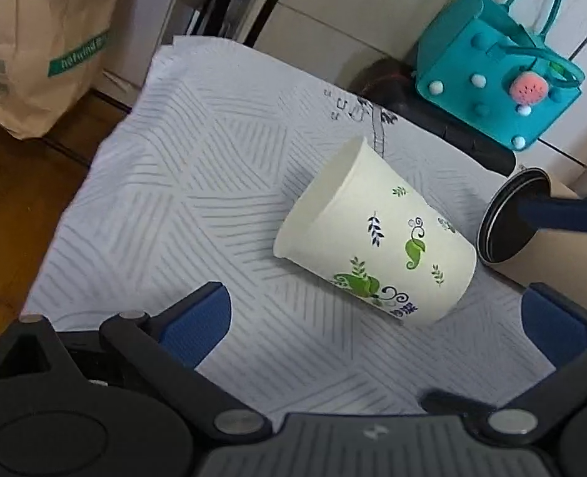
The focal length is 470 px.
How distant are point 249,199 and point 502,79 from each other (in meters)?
0.682

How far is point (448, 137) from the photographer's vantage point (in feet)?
2.620

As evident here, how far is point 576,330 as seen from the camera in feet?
0.323

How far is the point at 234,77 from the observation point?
0.289m

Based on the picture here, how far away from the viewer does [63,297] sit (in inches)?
6.24

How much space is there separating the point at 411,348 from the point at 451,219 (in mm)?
120

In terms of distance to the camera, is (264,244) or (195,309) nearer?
(195,309)

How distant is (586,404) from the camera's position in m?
0.061

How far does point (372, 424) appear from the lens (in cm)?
6.5

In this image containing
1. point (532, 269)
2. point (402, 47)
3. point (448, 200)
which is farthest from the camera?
point (402, 47)

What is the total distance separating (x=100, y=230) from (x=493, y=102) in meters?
0.782

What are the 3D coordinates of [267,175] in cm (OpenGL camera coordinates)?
(-1.4, 3.4, -25.1)

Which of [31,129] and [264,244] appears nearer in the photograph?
[264,244]

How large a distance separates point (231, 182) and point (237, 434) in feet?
0.593

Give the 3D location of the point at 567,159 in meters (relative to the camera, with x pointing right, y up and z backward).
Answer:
(0.764, 0.209, -1.134)

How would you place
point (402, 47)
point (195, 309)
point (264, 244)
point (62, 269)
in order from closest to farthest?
point (195, 309), point (62, 269), point (264, 244), point (402, 47)

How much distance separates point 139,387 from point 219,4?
1158mm

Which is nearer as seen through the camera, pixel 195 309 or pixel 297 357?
pixel 195 309

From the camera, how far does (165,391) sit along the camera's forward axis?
2.96 inches

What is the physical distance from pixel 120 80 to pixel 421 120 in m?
0.747

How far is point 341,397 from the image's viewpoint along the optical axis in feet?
0.622

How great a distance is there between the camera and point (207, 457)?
0.060 metres

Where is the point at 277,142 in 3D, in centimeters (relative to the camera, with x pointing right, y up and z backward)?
(-1.0, 5.6, -27.1)
